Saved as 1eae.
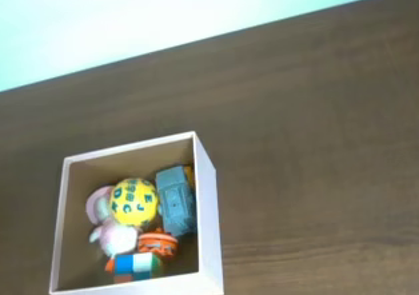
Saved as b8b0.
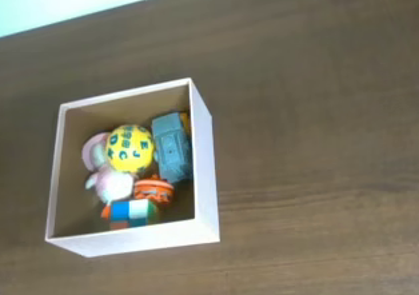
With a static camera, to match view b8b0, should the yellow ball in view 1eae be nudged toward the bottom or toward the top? toward the top
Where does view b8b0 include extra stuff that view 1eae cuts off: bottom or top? bottom
